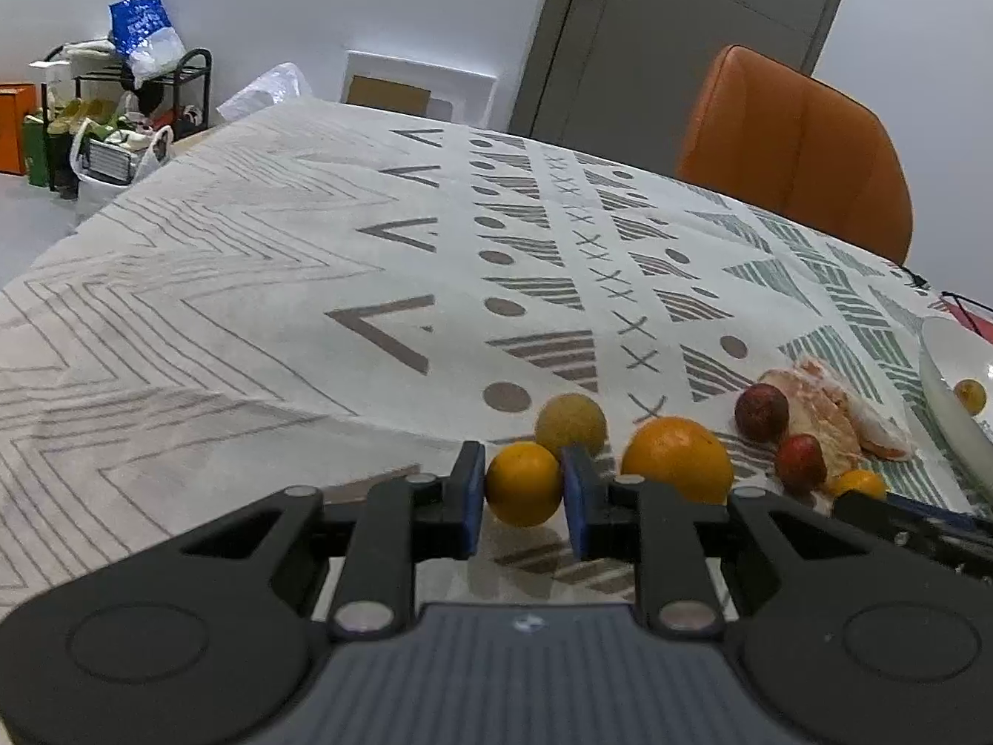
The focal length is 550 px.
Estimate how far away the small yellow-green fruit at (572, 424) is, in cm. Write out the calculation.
Real size ≈ 2.4 cm
Edges: (535, 429), (605, 421)
Size in the image = sqrt((605 - 535)^2 + (429 - 421)^2) = 70 px
Depth = focal length * real size / size in the image = 550 * 2.4 / 70 = 18.9 cm
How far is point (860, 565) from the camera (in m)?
0.063
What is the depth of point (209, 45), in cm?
139.8
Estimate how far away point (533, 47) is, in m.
1.503
